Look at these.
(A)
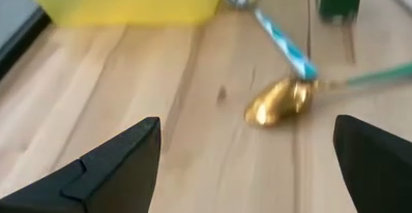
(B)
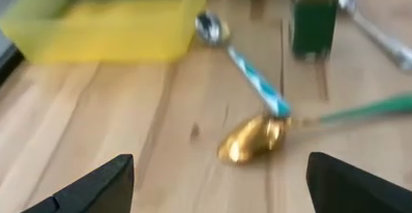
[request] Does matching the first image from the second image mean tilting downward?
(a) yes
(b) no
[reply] a
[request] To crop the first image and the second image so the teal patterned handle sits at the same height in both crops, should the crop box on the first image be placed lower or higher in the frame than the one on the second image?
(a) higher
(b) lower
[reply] a
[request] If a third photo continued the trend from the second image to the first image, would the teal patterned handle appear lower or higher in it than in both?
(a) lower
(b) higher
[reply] b
